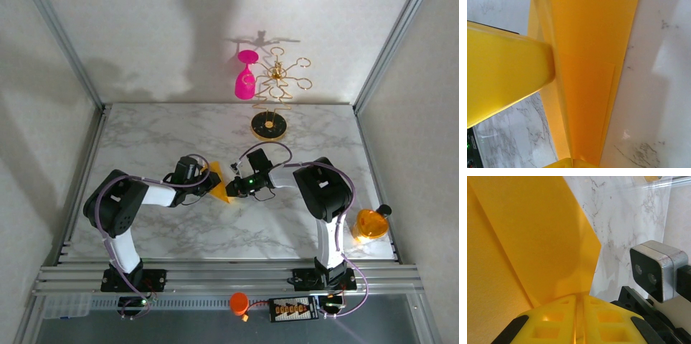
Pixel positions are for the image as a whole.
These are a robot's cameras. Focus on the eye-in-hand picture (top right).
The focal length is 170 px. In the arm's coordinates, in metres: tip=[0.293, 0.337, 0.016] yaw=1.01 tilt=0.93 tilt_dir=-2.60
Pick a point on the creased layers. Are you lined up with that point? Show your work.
Creased layers: at (585, 62)
Spot straight below the gripper: (582, 164)
Offset right in the image ≈ 0.011 m
Offset up in the image ≈ 0.056 m
Image right, in the arm's axes = (cos(yaw), sin(yaw)) = (cos(1.01), sin(1.01)) = (0.532, 0.847)
Image up, in the arm's axes = (-sin(yaw), cos(yaw)) = (-0.847, 0.532)
Move = offset right · image right + offset up · image up = 0.011 · (0.532, 0.847) + 0.056 · (-0.847, 0.532) = (-0.042, 0.039) m
Target = tip + move = (0.293, 0.337) + (-0.042, 0.039) = (0.251, 0.376) m
Distance to move = √((-0.042)² + 0.039²) = 0.057 m
Lined up (within 0.02 m)? 0.057 ≥ 0.02, so no
